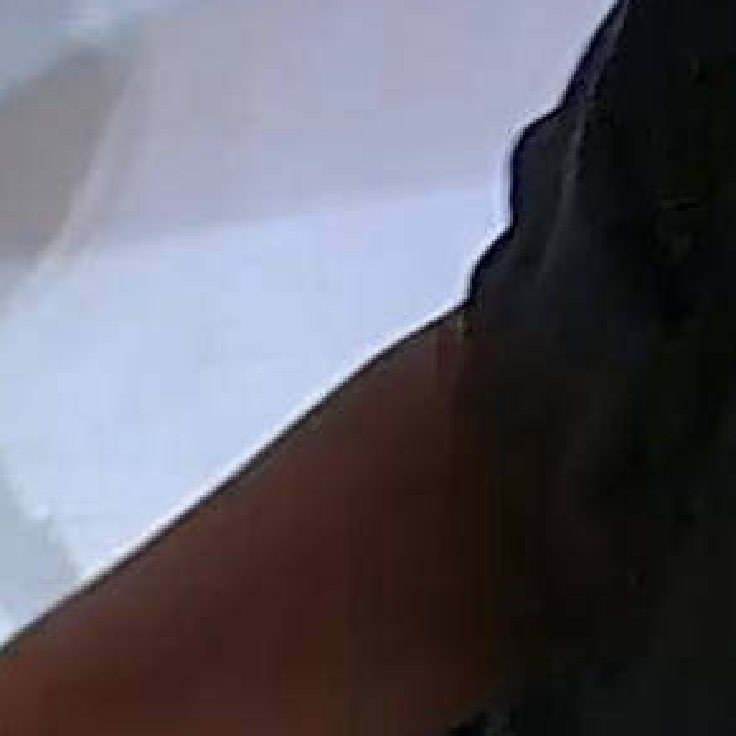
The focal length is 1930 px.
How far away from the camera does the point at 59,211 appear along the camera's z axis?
3.399 feet

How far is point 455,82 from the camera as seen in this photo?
1145mm

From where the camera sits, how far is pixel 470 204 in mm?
1252

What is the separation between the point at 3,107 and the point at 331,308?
37.4 centimetres

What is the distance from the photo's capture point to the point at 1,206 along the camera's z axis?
100.3cm

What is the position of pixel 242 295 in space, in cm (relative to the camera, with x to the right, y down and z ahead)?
(-8.0, -4.6, 121.9)

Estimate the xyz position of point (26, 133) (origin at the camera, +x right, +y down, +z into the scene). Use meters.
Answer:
(-0.173, -0.119, 0.966)

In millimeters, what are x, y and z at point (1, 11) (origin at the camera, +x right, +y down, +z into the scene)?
(-169, -165, 877)

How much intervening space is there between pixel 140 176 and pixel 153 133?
0.03m

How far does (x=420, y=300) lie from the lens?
50.59 inches

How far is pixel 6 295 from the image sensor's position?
106.7cm

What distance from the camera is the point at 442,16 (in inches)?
43.05

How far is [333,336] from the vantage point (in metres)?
1.28

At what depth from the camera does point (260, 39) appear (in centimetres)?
102.9
